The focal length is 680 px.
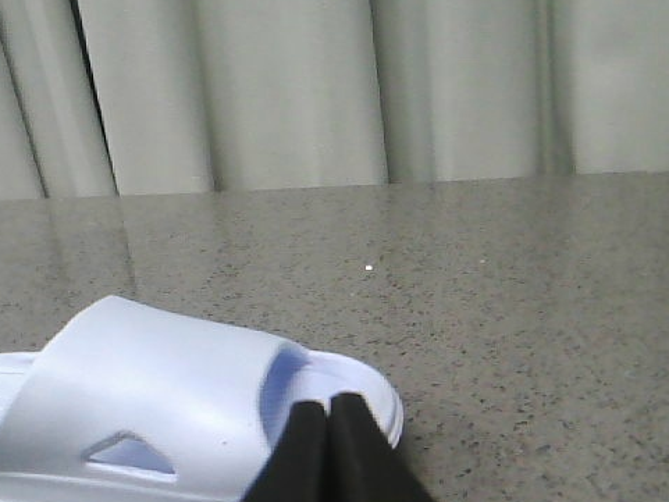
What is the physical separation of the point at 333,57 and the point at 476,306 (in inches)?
11.98

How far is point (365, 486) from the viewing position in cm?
8.3

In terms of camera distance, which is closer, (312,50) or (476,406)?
(476,406)

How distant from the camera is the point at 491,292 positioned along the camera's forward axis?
392mm

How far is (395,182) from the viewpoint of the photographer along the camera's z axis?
65.4 cm

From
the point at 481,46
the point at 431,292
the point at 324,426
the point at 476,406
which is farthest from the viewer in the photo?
the point at 481,46

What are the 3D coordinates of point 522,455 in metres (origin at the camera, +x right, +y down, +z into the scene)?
(0.070, 0.077, 0.256)

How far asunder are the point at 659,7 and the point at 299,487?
598 millimetres

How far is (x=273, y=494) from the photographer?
0.269 ft

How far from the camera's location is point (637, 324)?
345 mm

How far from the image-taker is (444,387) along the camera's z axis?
30.3 centimetres

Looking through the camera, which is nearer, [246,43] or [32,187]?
[246,43]

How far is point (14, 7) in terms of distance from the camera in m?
0.62

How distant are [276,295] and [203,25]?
32.3 centimetres

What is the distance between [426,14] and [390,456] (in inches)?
21.95

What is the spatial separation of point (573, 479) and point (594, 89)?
1.444 ft

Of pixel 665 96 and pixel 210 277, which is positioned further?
pixel 665 96

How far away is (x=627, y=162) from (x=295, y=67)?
30.6 centimetres

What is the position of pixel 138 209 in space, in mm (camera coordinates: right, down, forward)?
(-177, -37, 613)

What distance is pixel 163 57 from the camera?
609mm

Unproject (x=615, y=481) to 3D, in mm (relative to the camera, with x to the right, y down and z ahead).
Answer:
(98, 81, 239)

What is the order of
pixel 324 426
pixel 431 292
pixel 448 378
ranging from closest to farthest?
pixel 324 426, pixel 448 378, pixel 431 292

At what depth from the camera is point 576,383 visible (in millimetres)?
299
